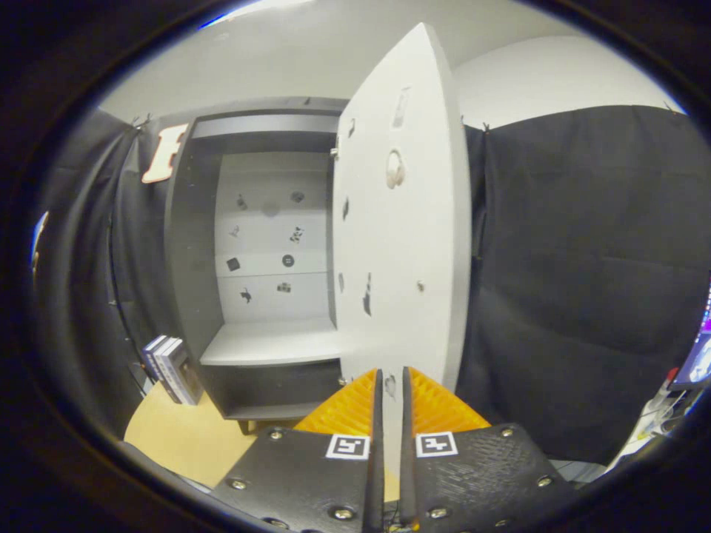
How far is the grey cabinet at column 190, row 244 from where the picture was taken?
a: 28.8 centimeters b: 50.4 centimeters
b: 50.4 centimeters
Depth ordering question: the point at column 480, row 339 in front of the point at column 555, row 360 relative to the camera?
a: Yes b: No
b: No
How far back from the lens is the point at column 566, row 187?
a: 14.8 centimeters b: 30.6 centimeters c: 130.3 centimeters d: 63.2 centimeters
d: 63.2 centimeters
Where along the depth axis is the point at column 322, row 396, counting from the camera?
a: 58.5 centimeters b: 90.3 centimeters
a: 58.5 centimeters
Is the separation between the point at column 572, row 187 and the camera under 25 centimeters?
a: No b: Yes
a: No
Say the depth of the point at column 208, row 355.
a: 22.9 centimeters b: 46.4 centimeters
b: 46.4 centimeters
